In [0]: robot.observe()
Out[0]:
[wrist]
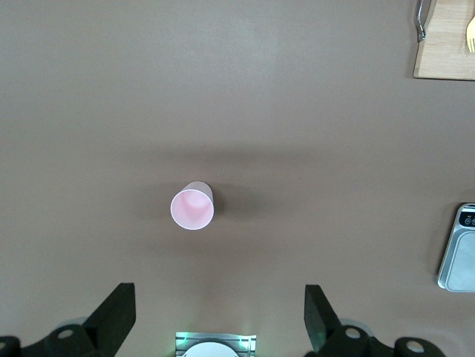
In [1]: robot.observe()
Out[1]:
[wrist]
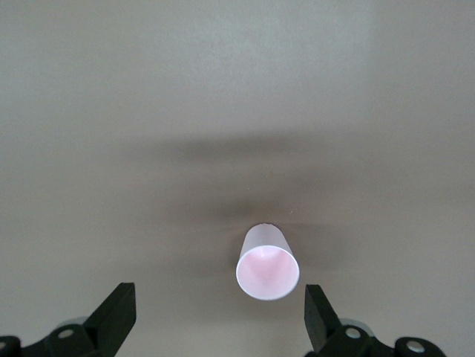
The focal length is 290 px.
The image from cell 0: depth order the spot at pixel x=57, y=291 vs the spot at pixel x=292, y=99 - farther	the spot at pixel x=57, y=291
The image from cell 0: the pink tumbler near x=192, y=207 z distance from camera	22.3 inches
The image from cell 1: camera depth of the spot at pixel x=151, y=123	14.6 inches
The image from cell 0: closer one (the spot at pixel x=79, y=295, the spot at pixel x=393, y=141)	the spot at pixel x=393, y=141
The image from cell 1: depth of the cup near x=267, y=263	16.1 inches
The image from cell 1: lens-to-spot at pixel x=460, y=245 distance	16.4 inches
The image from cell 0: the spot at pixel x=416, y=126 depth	21.4 inches
